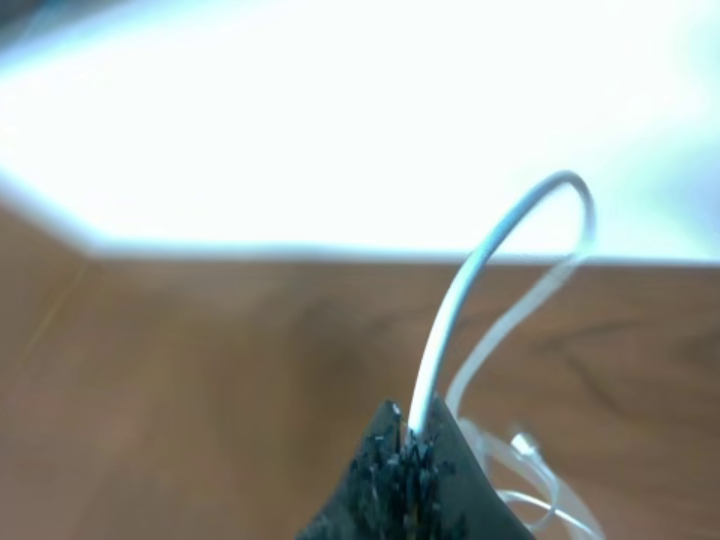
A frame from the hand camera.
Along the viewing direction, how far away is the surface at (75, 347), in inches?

34.9 in

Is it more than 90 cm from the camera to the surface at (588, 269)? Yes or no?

No

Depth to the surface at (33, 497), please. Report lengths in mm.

736 mm

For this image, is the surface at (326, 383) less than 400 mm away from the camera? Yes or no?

No

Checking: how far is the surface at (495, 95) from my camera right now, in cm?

36.0 cm

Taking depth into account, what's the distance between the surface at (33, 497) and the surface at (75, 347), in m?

0.246 m

